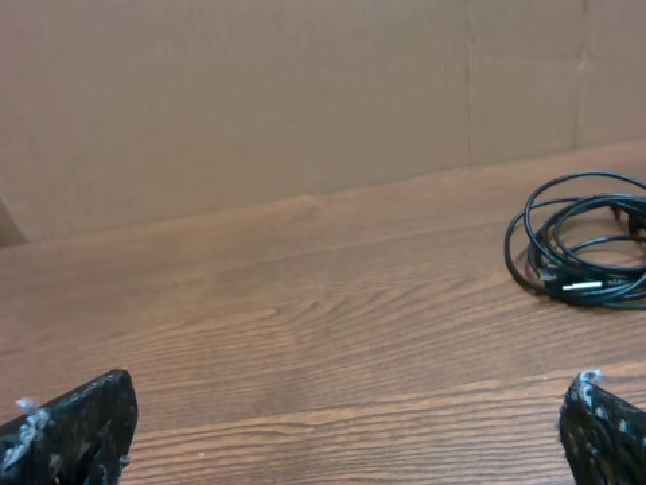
Question: what is distance of point x=148, y=236 to the camera
(Unit: centimeters) Reply in plain English.
Answer: Estimated at 62.0 cm.

Question: Is the camera closer to point x=381, y=395 than to point x=18, y=100? Reply YES or NO.
Answer: YES

Question: I'd like to know the distance between point x=491, y=395 and point x=381, y=395. (Unit: centimeters) Reply in plain English.
Answer: The distance is about 7.4 cm.

Question: How far does the camera sit from point x=135, y=63 in centimeters? Reply in plain English.
Answer: Approximately 56.4 cm.

Question: please estimate depth for point x=491, y=395
(Unit: centimeters) Reply in plain English.
Answer: Point x=491, y=395 sits about 28.1 cm away.

